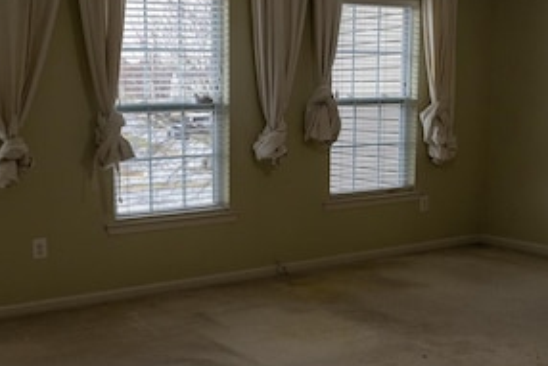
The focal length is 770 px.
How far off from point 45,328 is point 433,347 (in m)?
2.13

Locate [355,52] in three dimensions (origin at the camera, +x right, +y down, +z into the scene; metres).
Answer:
(0.60, -0.98, 5.93)

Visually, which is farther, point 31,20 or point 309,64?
point 309,64

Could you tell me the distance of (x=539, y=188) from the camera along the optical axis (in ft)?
21.2

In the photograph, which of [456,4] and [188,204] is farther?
[456,4]

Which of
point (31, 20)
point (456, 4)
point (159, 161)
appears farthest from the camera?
point (456, 4)

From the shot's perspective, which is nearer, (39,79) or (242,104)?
(39,79)

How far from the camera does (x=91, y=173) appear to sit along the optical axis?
15.4 feet

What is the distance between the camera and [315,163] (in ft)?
18.9

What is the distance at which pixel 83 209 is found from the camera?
468 centimetres

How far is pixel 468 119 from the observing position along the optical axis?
669 centimetres

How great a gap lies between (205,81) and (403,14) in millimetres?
1884

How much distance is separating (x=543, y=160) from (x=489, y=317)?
2.17m

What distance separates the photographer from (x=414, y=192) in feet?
21.1

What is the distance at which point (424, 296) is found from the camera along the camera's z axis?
5128mm

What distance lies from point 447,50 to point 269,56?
1692mm

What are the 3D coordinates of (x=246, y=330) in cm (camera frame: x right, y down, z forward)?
(-16, 83, 431)

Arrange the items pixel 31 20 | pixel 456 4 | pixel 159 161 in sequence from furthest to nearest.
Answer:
pixel 456 4
pixel 159 161
pixel 31 20

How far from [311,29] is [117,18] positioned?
1.57 metres

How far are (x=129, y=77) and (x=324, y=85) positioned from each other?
4.92ft

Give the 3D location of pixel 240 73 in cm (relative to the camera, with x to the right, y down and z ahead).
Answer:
(-24, -74, 527)

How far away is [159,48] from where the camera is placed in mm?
4895

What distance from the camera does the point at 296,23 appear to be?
538 centimetres
